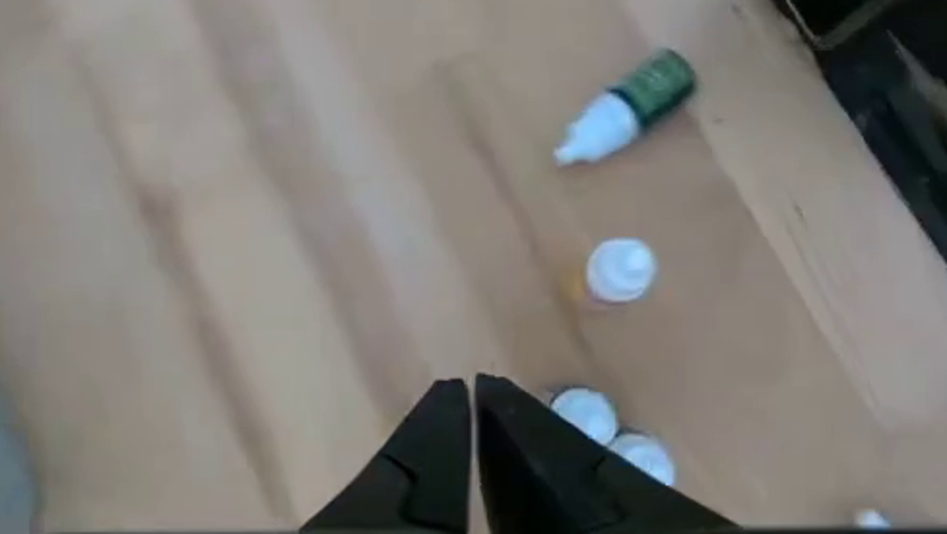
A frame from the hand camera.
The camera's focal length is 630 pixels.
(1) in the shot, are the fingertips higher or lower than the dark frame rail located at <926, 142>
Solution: In the shot, the fingertips appear lower than the dark frame rail located at <926, 142>.
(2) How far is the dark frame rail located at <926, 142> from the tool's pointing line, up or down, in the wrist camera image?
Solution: Move 2.9 cm up.
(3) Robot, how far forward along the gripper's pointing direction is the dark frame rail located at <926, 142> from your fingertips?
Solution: The dark frame rail located at <926, 142>: 11.1 cm.
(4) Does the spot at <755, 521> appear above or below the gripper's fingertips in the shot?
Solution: In the shot, the spot at <755, 521> is below the gripper's fingertips.
